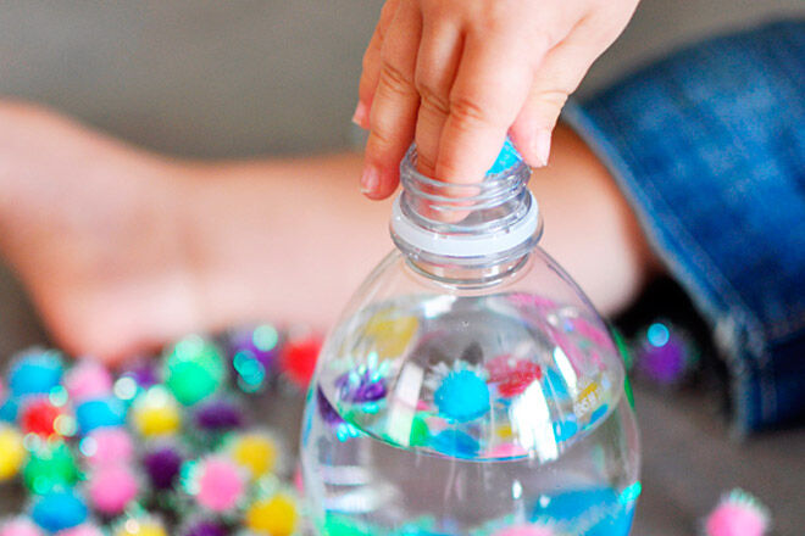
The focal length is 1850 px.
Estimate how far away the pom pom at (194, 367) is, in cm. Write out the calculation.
Edges: (193, 336), (193, 404)
Actual span ≈ 2.2 cm
Span in pixels = 404 − 336 = 68 px
Depth = focal length × actual span ÷ span in pixels = 1850 × 2.2 ÷ 68 = 59.9 cm
